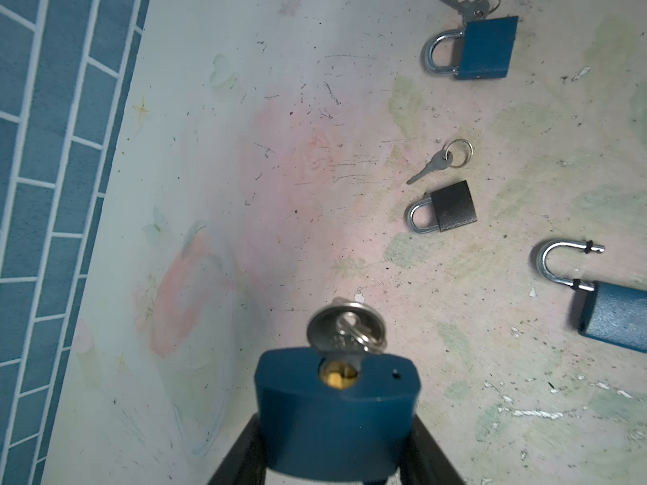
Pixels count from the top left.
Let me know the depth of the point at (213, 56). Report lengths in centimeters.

About 33.8 cm

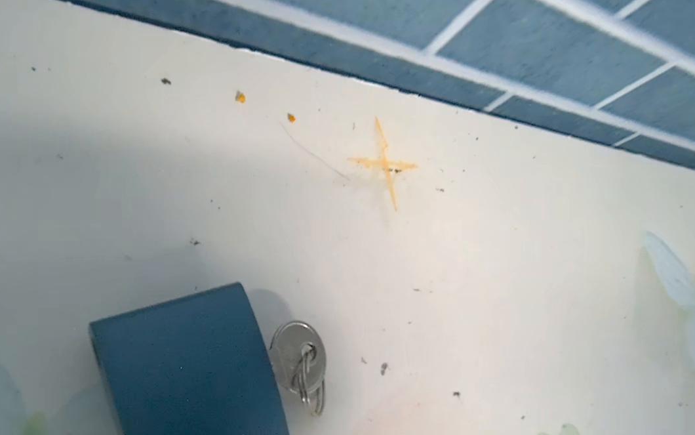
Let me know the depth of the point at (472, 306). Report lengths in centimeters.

About 18.8 cm

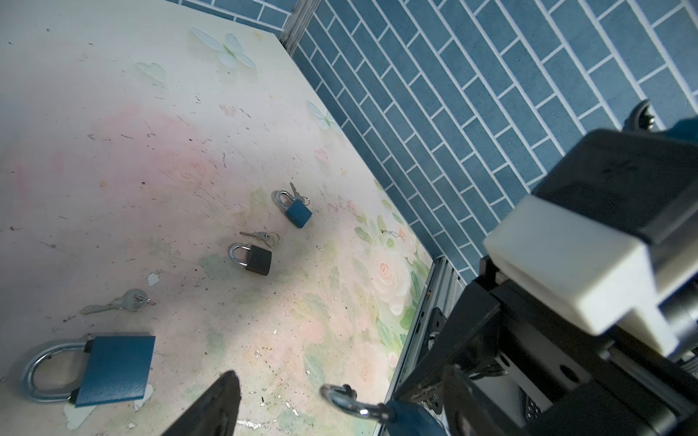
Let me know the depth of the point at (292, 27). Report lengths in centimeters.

About 65.3 cm

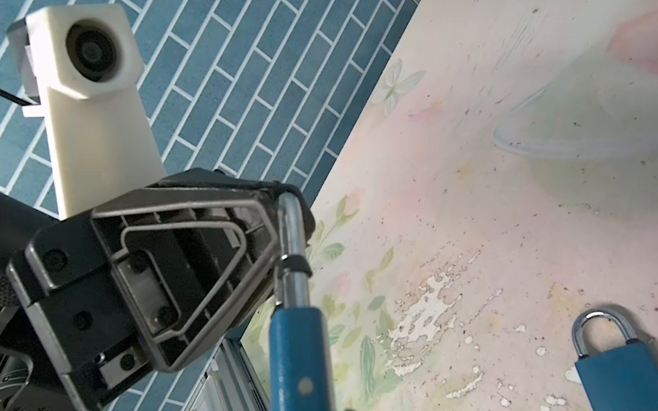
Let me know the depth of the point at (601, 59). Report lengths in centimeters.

About 40.7 cm

